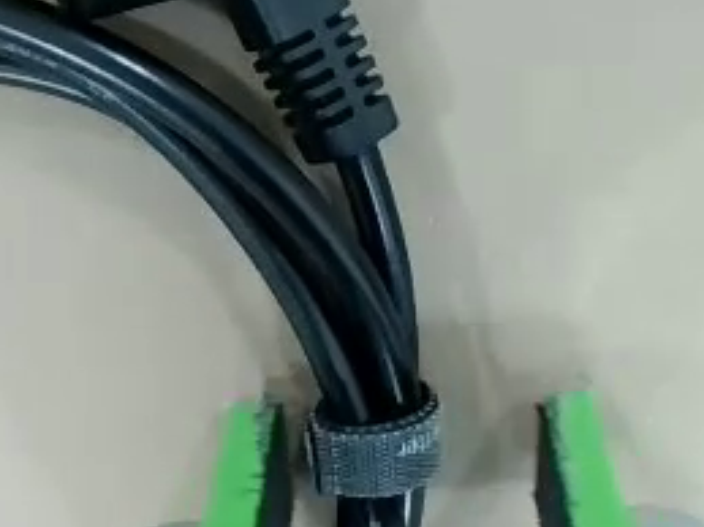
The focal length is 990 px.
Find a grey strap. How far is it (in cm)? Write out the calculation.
Position in the image: (384, 460)
Endpoints: (310, 462), (438, 436)
Apparent size = sqrt((438 - 310)^2 + (462 - 436)^2) = 131 px
Actual size ≈ 1.9 cm
Distance from the camera = focal length * actual size / apparent size = 990 * 1.9 / 131 = 14.4 cm
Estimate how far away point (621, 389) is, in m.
0.159
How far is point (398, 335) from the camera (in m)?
0.138
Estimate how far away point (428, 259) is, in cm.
15.2
